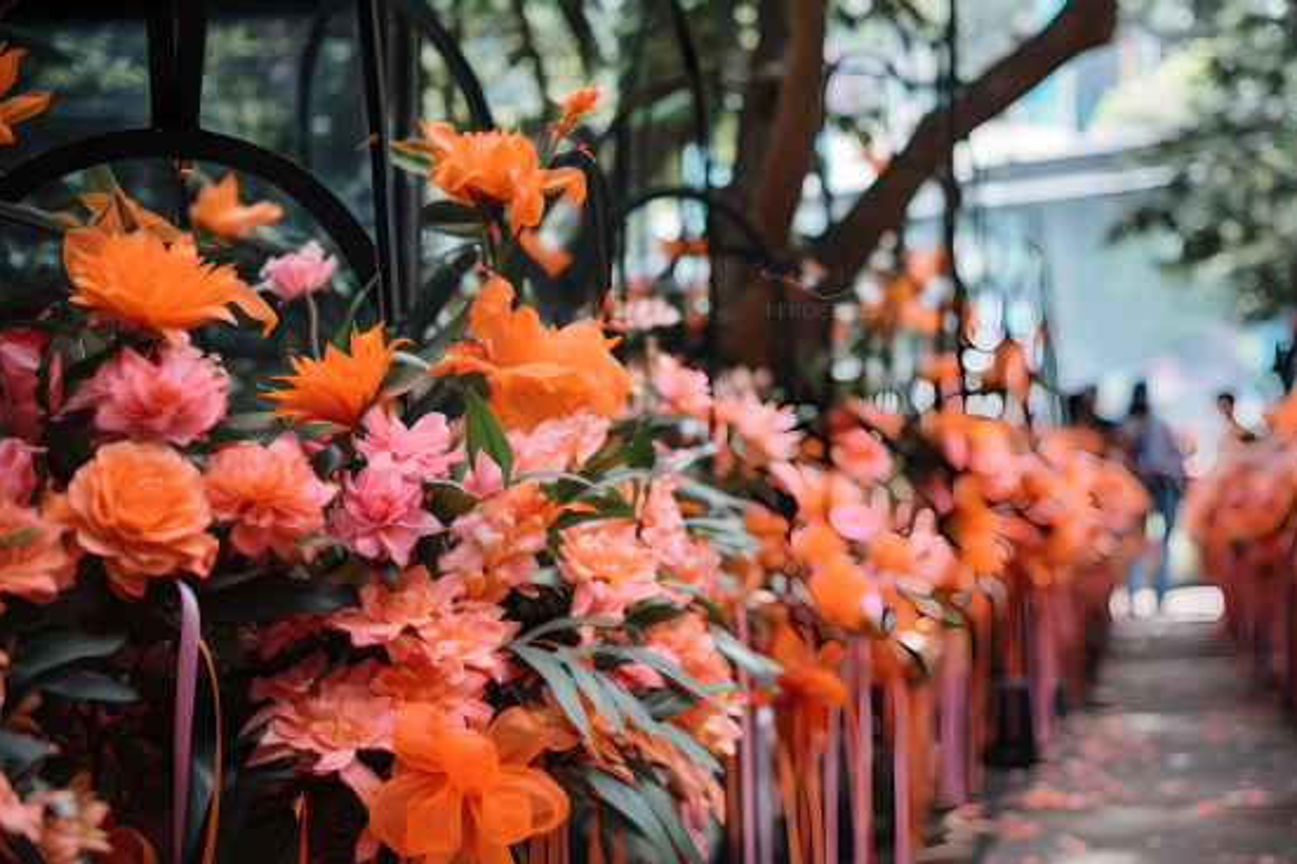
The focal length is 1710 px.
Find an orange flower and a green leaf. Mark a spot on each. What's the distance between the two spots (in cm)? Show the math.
Orange flower: pixel (156, 283), depth ≈ 104.7 cm
Green leaf: pixel (274, 599), depth ≈ 104.4 cm
Offset in the image plane ≈ 20.6 cm
Depth offset = 104.7 - 104.4 = 0.3 cm
Straight-line distance = √(offset in the image plane² + depth offset²) = √(20.6² + 0.3²) = 20.6 cm
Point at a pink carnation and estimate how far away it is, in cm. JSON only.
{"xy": [156, 396], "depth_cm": 102.1}
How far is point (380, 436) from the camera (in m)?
1.070
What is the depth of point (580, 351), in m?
1.220
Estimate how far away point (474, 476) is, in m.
1.108
